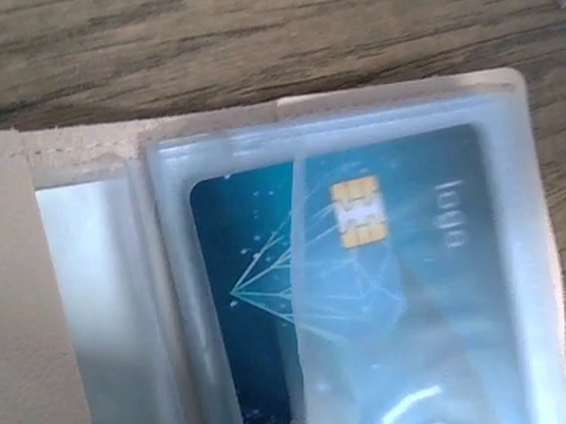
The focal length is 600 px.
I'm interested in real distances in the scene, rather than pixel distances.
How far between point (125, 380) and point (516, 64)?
10.6 cm

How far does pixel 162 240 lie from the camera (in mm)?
89

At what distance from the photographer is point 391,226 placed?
102 millimetres

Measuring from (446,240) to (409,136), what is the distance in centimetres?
1.9

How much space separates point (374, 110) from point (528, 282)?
1.77 inches

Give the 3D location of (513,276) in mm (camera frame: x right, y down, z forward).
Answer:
(43, 12, 111)

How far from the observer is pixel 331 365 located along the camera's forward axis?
0.097 metres

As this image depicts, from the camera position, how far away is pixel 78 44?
0.094m

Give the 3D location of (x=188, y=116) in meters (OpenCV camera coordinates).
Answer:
(-0.016, -0.016, 0.100)

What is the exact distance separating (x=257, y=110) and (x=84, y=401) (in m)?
0.056

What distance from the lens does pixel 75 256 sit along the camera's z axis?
3.23 inches

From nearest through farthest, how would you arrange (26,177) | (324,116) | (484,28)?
(26,177), (324,116), (484,28)

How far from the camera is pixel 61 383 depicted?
0.077 m

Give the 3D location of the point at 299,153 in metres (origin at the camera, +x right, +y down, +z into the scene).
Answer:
(0.003, -0.009, 0.097)

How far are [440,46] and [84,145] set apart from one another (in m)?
0.076

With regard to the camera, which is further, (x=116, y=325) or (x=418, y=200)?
(x=418, y=200)

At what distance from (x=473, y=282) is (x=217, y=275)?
0.156 feet

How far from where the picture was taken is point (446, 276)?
105 mm

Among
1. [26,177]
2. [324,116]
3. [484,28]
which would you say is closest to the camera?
[26,177]

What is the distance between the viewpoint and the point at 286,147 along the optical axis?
3.79 inches

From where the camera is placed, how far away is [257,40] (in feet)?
0.353

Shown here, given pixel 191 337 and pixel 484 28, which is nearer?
pixel 191 337

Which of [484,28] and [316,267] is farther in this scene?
[484,28]
